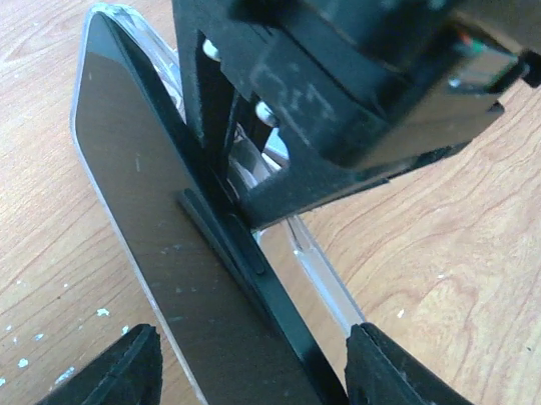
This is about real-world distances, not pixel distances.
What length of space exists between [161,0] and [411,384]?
383 millimetres

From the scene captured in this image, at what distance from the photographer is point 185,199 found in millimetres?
110

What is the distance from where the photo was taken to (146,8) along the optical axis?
0.349 meters

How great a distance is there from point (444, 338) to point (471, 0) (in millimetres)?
198

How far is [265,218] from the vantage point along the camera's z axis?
96 millimetres

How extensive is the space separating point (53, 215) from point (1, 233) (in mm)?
33

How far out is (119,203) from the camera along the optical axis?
0.502 ft

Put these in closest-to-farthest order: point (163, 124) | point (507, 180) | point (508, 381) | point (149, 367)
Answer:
point (149, 367) → point (163, 124) → point (508, 381) → point (507, 180)

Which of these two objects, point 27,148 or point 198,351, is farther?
point 27,148

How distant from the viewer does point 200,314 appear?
122mm

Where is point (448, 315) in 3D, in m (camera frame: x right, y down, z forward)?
(0.091, 0.058, 0.205)

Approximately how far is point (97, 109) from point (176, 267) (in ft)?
0.222

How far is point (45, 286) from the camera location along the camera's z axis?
0.214 meters

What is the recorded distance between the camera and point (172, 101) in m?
0.113

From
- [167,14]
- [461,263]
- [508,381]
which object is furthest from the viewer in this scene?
[167,14]

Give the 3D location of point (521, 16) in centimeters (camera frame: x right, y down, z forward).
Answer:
(2.8, -2.1, 4.5)

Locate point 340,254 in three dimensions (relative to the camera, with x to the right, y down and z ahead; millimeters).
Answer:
(39, 29, 223)

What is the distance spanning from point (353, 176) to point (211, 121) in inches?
1.98

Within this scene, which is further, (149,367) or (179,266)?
(179,266)

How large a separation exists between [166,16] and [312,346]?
1.102ft

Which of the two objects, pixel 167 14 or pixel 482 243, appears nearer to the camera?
pixel 482 243

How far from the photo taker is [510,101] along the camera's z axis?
0.922ft

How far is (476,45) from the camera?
42 mm
